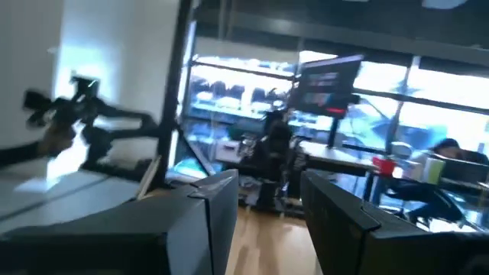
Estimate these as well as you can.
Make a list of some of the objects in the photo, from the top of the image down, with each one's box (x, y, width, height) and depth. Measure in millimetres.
black monitor: [288, 55, 75, 64]; 1299 mm
black office chair: [189, 79, 23, 23]; 3596 mm
black office chair: [210, 81, 17, 18]; 3544 mm
black office chair: [227, 85, 18, 16]; 3512 mm
black office chair: [251, 88, 15, 15]; 3467 mm
black office chair: [264, 89, 15, 16]; 3422 mm
red container: [372, 157, 24, 19]; 2256 mm
green cup: [423, 158, 22, 26]; 2149 mm
black monitor: [441, 158, 48, 25]; 2170 mm

